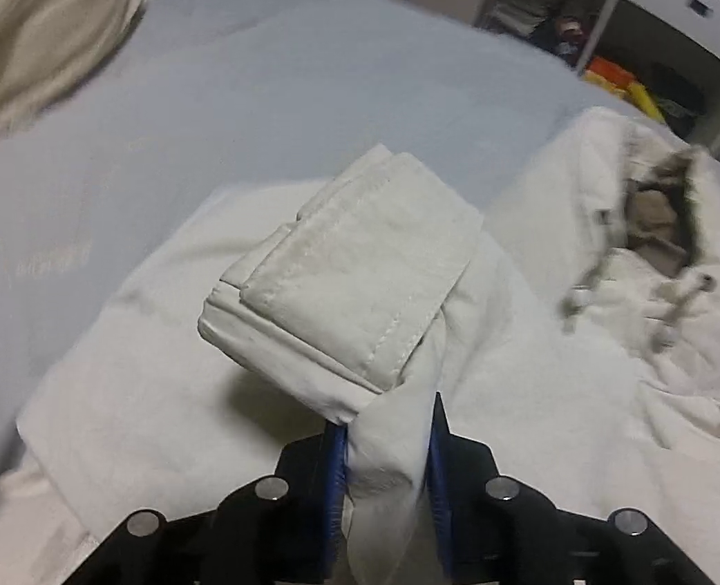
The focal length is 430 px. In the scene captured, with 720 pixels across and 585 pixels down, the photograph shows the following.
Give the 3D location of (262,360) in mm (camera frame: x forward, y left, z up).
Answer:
(111, 26, -18)

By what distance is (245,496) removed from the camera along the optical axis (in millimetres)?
75

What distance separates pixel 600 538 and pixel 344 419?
0.225ft

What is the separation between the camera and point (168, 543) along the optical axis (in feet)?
0.211

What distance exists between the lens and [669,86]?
1.213 meters

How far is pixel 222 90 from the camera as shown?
0.443 meters

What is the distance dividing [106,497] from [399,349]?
6.00 inches

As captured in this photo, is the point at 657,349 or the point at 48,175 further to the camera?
the point at 48,175

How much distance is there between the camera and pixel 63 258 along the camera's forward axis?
263 mm

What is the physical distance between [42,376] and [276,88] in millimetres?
393

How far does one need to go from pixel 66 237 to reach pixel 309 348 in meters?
0.282

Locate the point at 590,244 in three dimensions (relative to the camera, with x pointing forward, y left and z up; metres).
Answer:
(0.262, -0.158, 0.034)

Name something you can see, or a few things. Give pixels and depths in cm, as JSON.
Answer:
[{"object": "large cream hooded coat", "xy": [632, 351], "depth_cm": 24.9}, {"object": "fur-trimmed hood", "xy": [667, 206], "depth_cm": 32.3}, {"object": "pale blue bed", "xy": [266, 81], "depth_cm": 46.4}]

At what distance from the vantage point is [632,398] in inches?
9.18

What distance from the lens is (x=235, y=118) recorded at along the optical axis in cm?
40.6

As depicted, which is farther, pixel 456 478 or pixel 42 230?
pixel 42 230

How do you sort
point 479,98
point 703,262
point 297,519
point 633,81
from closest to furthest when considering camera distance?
1. point 297,519
2. point 703,262
3. point 479,98
4. point 633,81

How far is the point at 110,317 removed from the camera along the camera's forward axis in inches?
7.91
